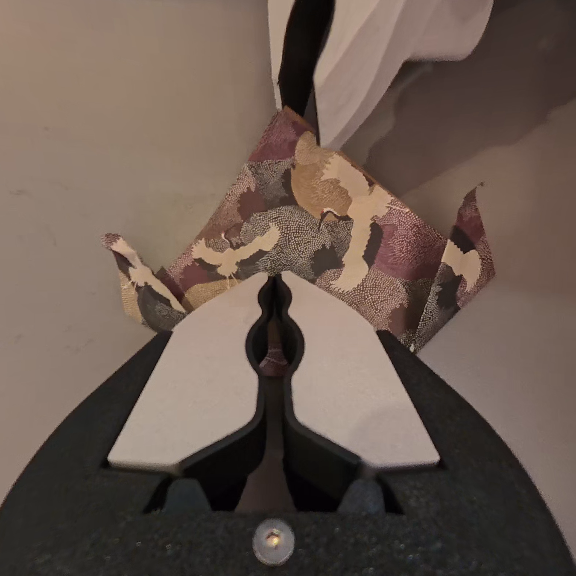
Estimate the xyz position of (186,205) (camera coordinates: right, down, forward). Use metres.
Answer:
(-0.046, -0.037, 0.155)

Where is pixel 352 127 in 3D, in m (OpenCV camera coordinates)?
(0.021, -0.053, 0.117)

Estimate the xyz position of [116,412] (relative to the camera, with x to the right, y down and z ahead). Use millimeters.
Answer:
(-36, 26, 70)

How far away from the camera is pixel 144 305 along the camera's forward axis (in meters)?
0.148

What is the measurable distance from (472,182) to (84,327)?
178 mm

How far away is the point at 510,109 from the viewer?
15.2cm

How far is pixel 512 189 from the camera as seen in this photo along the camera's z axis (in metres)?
0.146

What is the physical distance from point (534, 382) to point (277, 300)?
0.104 m

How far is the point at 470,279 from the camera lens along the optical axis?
0.125 m

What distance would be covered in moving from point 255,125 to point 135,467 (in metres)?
0.145

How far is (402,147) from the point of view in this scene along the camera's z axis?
0.153 m

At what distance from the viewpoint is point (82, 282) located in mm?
153

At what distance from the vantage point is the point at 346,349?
8.9 cm

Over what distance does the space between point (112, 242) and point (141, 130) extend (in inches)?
2.20

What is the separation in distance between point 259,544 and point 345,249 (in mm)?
111

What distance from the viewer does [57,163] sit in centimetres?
16.3

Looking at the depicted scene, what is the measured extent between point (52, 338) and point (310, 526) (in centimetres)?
14.8

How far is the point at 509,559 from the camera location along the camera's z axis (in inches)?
1.95
